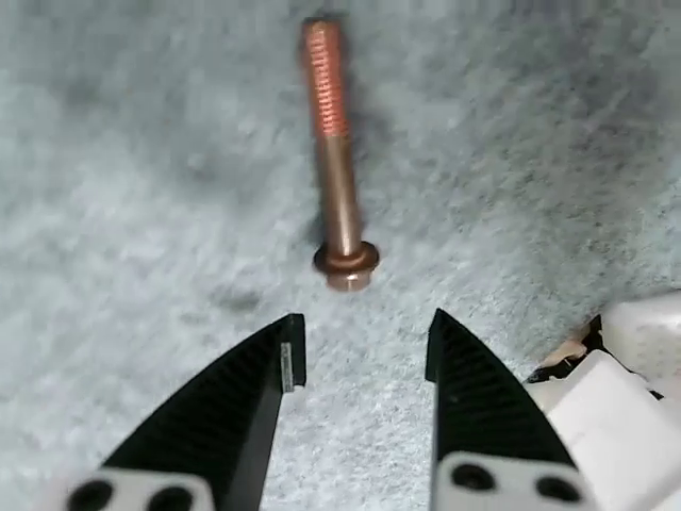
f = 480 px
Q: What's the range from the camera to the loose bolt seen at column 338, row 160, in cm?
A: Around 14.0 cm.
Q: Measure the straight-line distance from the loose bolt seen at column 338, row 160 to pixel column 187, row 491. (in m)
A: approx 0.094 m
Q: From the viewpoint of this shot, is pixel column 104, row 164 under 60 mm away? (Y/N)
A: N
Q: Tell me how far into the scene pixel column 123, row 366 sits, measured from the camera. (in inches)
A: Pixel column 123, row 366 sits about 6.4 in away.
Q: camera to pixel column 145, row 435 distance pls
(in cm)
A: 8.8 cm.
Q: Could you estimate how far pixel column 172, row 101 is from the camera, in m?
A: 0.130 m or so.
